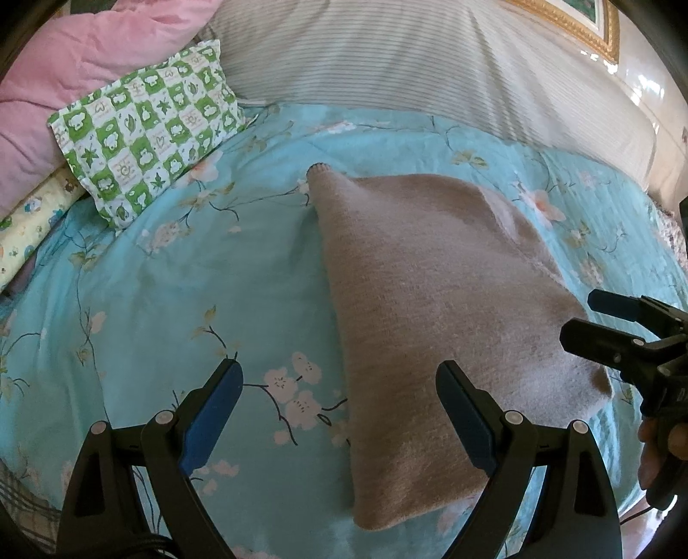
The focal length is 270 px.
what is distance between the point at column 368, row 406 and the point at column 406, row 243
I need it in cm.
11.4 centimetres.
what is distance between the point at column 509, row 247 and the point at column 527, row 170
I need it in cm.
36.6 centimetres.
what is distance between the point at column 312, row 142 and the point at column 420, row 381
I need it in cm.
37.7 centimetres.
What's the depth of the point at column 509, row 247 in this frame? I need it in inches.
7.8 inches.
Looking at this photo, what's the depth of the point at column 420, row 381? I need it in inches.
5.2 inches.
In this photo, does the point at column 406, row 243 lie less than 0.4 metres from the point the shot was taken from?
Yes.
